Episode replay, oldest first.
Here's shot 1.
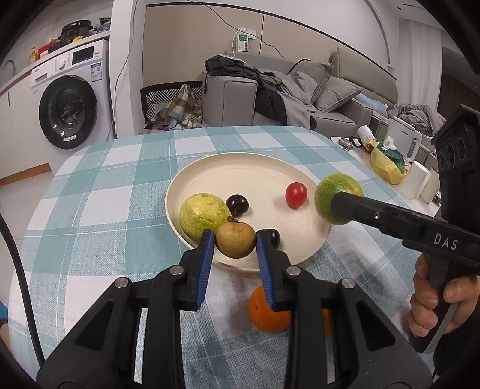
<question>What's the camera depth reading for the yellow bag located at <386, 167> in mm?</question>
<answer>481</answer>
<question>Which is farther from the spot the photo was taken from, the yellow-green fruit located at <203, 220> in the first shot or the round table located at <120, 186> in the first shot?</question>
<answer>round table</answer>
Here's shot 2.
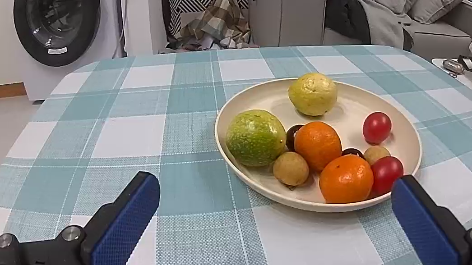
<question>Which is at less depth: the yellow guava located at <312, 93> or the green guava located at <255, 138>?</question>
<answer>green guava</answer>
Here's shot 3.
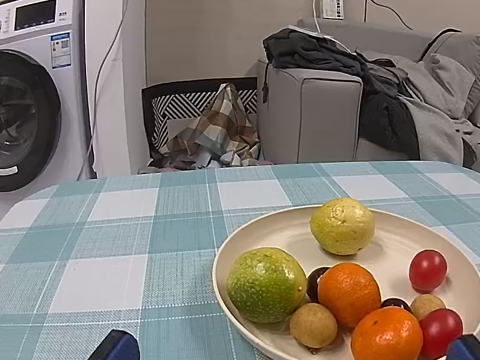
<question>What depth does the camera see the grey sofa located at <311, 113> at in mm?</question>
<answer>980</answer>
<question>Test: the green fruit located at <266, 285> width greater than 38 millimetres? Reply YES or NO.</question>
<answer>YES.</answer>
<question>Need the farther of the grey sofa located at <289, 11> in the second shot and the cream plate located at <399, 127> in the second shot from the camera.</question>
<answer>grey sofa</answer>
